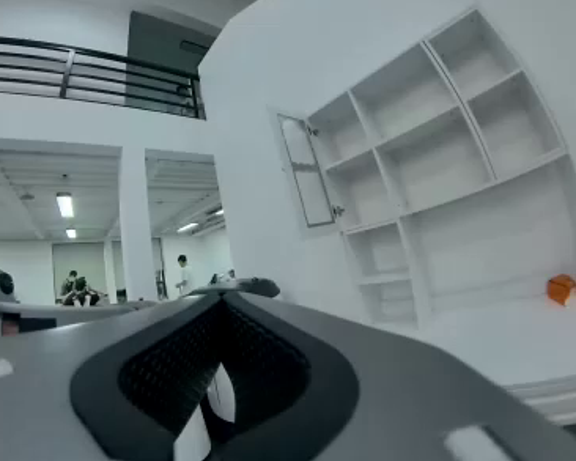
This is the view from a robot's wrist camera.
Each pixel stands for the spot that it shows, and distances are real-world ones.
As the crow flies, pixel (68, 227) to pixel (81, 68) is 3.60 metres.
When pixel (291, 255) and pixel (430, 121) are compared by distance to the camera, the closer is pixel (430, 121).
The real-world distance between pixel (227, 121) and pixel (430, 121) is approximately 1.75 metres.
Ranking pixel (95, 22) and pixel (68, 227) by depth, the farther comes out as pixel (68, 227).
Pixel (227, 121) appears at a camera distance of 2.04 metres.
